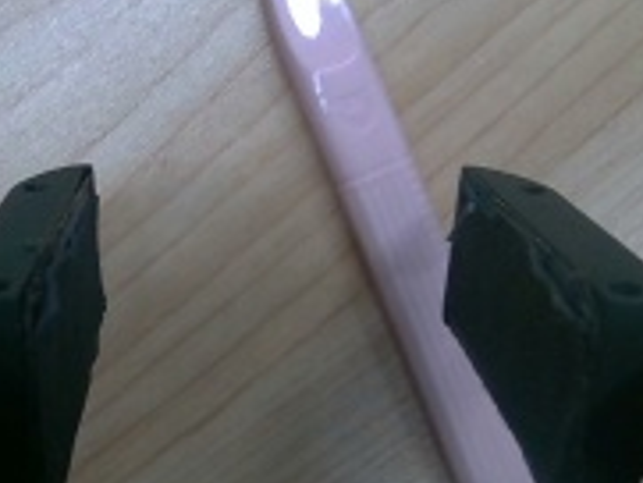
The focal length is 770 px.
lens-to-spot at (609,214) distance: 0.14 m
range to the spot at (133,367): 0.12 m
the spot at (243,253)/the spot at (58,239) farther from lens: the spot at (243,253)
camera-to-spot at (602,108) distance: 0.14 m
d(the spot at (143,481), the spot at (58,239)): 0.06 m
